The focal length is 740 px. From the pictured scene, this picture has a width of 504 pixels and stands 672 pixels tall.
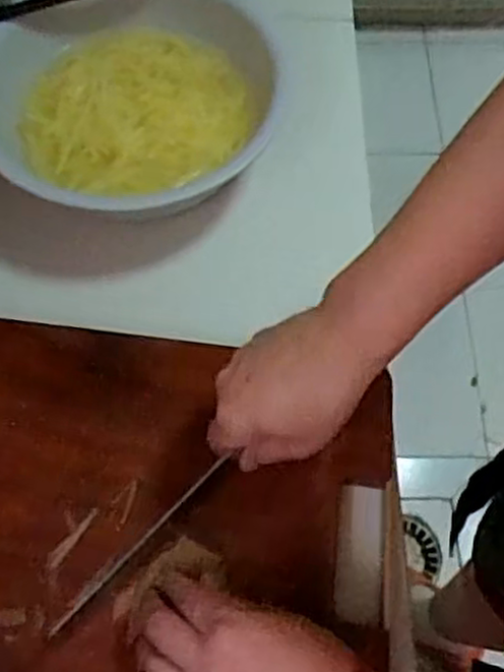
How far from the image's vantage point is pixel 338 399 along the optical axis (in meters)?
0.40

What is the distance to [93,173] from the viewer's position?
0.58 meters

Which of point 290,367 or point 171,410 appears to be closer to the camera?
point 290,367

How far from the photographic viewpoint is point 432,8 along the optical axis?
163.8 cm

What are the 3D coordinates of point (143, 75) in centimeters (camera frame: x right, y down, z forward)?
(-9.5, -22.7, 62.9)

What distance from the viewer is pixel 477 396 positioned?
4.374ft

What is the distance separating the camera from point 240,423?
1.348ft

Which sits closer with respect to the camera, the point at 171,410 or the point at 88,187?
the point at 171,410

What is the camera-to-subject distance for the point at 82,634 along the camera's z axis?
1.495 feet

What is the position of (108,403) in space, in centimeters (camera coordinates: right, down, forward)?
(-10.1, 4.7, 51.9)

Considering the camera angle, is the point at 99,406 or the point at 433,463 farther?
the point at 433,463

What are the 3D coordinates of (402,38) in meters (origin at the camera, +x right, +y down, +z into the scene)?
(0.359, -0.707, 1.718)

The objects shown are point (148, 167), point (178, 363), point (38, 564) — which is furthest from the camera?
point (148, 167)

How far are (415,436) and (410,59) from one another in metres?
0.94

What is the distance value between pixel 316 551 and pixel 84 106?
1.307 ft

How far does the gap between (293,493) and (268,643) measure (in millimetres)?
137

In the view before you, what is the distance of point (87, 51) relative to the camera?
0.62m

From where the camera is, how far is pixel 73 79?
0.62 meters

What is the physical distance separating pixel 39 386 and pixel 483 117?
0.34m

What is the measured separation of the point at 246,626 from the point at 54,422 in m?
0.20

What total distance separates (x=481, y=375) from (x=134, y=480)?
98.2 centimetres

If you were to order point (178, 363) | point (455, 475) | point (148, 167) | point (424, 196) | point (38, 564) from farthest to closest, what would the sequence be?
point (455, 475), point (148, 167), point (178, 363), point (38, 564), point (424, 196)

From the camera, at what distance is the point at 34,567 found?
47.1cm
